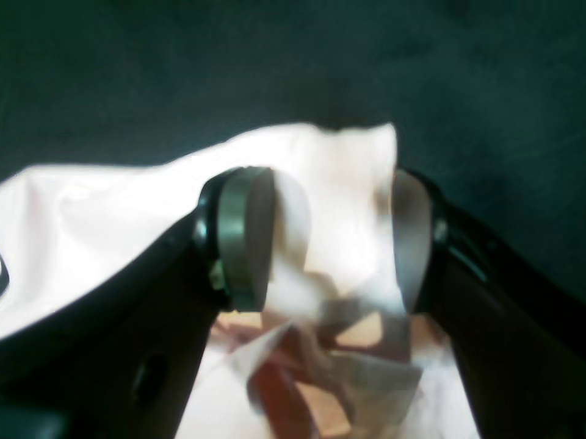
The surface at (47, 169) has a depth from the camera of 17.0 cm.
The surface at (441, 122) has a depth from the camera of 12.6 cm.
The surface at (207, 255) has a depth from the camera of 8.2 cm.
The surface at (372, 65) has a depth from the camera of 12.7 cm.
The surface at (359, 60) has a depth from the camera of 12.7 cm.
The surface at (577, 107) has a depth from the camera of 11.4 cm.
